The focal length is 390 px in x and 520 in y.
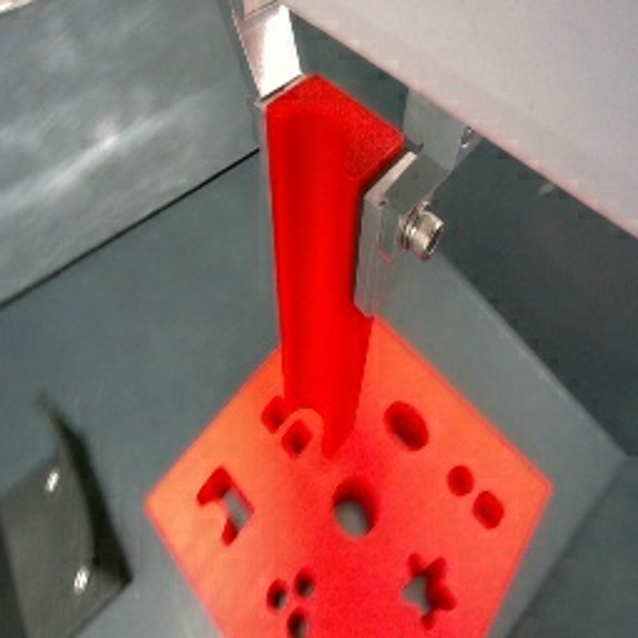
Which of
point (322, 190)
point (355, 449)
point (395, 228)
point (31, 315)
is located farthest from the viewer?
point (31, 315)

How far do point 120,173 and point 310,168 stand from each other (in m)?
0.425

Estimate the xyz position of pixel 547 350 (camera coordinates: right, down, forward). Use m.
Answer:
(0.247, 0.025, 0.404)

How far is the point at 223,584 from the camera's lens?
0.279 m

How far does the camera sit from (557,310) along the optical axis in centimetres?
38.4

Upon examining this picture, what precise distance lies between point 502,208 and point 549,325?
0.102 m

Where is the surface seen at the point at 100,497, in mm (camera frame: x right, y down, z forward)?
(-187, 119, 342)

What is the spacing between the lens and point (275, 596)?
29.5 cm

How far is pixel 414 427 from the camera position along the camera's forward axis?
13.70 inches

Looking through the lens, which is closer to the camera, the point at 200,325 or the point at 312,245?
the point at 312,245

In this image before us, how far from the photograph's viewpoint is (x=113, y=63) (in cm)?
46.5

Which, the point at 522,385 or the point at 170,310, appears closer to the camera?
the point at 522,385

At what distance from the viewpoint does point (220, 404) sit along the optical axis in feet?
1.284

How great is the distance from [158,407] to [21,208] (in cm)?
24.2

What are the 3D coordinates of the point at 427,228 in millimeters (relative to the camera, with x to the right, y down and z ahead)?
(33, -19, 110)

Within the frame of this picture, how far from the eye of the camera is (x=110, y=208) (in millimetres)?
473

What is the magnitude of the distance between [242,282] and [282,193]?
1.055ft

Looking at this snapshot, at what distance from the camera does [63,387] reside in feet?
1.306

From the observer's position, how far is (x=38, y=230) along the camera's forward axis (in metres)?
0.444

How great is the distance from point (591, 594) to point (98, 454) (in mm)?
430

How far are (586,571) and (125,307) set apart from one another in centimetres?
48.1

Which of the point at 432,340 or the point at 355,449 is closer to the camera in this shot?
the point at 355,449

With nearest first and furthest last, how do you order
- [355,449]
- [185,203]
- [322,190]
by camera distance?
[322,190]
[355,449]
[185,203]
